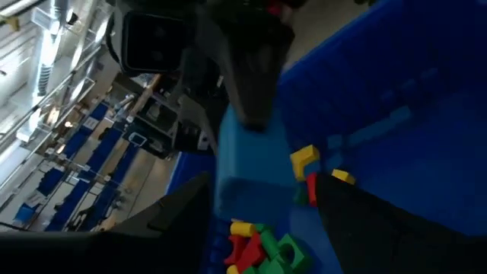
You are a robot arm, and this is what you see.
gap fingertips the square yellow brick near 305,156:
41.6 cm
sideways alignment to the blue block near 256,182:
0.6 cm left
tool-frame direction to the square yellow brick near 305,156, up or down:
down
